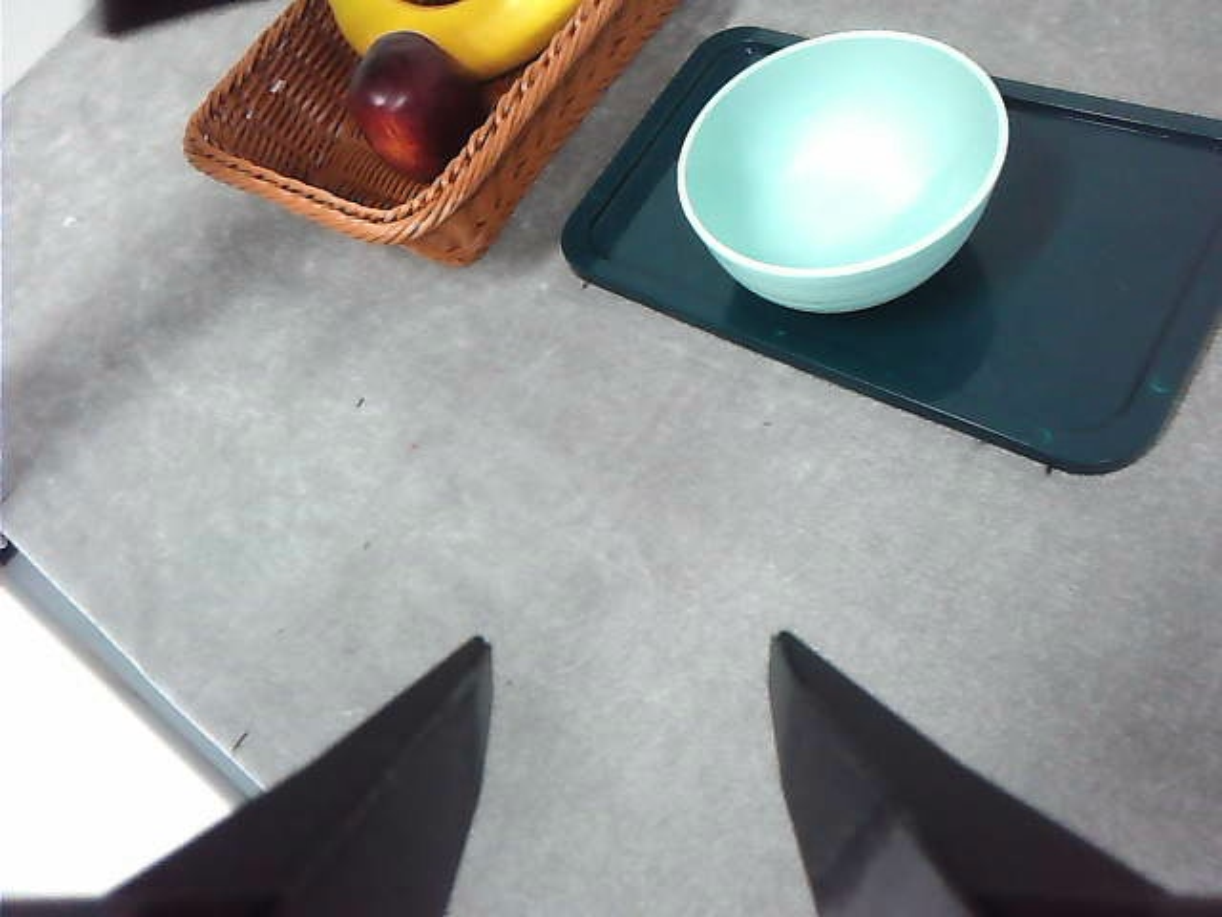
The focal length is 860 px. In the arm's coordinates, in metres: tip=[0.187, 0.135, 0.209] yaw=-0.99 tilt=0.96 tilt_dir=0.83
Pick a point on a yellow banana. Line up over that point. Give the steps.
Yellow banana: pixel (461, 29)
Spot straight below the gripper: (817, 840)
Offset right in the image ≈ -0.132 m
Offset up in the image ≈ 0.378 m
Image right, in the arm's axes = (cos(yaw), sin(yaw)) = (cos(-0.99), sin(-0.99)) = (0.549, -0.836)
Image up, in the arm's axes = (-sin(yaw), cos(yaw)) = (0.836, 0.549)
Move = offset right × image right + offset up × image up = -0.132 × (0.549, -0.836) + 0.378 × (0.836, 0.549) = (0.244, 0.318) m
Goal = tip + move = (0.187, 0.135) + (0.244, 0.318) = (0.431, 0.453) m
Length of the move = √(0.244² + 0.318²) = 0.401 m
Lined up already (within 0.02 m)? 0.401 ≥ 0.02, so no
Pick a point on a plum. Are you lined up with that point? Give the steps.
Plum: pixel (411, 106)
Spot straight below the gripper: (817, 840)
Offset right in the image ≈ -0.145 m
Offset up in the image ≈ 0.312 m
Image right, in the arm's axes = (cos(yaw), sin(yaw)) = (cos(-0.99), sin(-0.99)) = (0.549, -0.836)
Image up, in the arm's axes = (-sin(yaw), cos(yaw)) = (0.836, 0.549)
Move = offset right × image right + offset up × image up = -0.145 × (0.549, -0.836) + 0.312 × (0.836, 0.549) = (0.181, 0.293) m
Goal = tip + move = (0.187, 0.135) + (0.181, 0.293) = (0.368, 0.428) m
Length of the move = √(0.181² + 0.293²) = 0.344 m
Lined up (within 0.02 m)? 0.344 ≥ 0.02, so no
